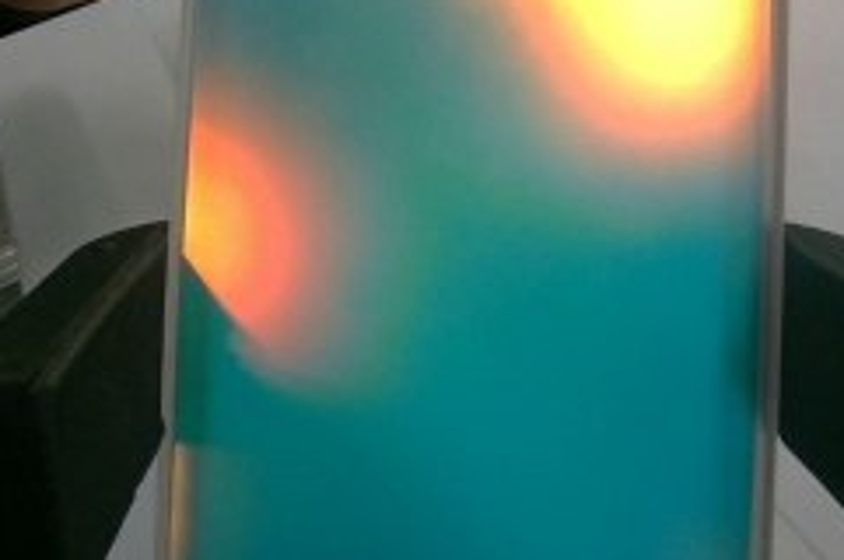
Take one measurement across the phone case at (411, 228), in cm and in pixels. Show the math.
Actual size ≈ 6.5 cm
Edge pixels: (176, 226), (779, 233)
Size in pixels = sqrt((779 - 176)^2 + (233 - 226)^2) = 603 px
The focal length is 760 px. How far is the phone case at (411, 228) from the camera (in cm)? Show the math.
Depth = focal length * actual size / size in pixels = 760 * 6.5 / 603 = 8.2 cm
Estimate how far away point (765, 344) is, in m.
0.081
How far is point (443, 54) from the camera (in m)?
0.082
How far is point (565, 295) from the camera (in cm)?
8.1
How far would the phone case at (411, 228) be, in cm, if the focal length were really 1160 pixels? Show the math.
Depth = focal length * actual size / size in pixels = 1160 * 6.5 / 603 = 12.5 cm
